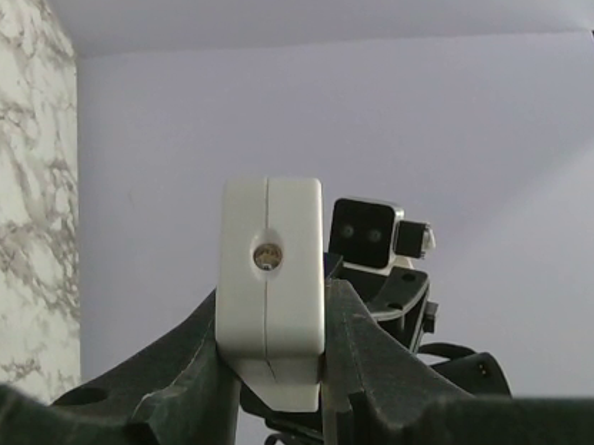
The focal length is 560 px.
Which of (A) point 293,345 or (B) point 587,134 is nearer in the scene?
(A) point 293,345

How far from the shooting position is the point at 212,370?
96 millimetres

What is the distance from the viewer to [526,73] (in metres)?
0.976

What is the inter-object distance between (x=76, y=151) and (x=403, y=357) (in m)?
0.876

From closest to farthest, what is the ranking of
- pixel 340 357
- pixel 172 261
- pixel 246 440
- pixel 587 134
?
pixel 340 357 < pixel 246 440 < pixel 172 261 < pixel 587 134

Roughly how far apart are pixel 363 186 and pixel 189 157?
0.291 m

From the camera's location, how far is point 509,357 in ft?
2.798

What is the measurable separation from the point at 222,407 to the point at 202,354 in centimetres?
1.8

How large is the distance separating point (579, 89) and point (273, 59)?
1.779ft

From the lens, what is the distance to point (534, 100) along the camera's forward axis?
0.963m

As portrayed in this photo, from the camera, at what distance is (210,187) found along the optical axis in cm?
91.8

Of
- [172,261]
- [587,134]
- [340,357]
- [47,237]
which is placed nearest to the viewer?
[340,357]

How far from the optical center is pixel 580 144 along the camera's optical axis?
3.093 ft

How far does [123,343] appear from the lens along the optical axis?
846 mm

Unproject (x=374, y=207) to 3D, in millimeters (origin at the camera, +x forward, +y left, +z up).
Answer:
(351, -49, 9)

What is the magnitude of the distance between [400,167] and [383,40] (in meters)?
0.240

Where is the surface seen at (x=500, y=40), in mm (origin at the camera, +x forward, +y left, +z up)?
(991, -366, 327)

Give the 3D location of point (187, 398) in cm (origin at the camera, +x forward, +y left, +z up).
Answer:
(7.9, 1.5, -2.5)

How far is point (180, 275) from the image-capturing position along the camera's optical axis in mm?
879

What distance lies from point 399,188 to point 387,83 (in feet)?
0.633

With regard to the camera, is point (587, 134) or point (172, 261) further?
point (587, 134)

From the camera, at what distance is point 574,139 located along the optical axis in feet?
3.103
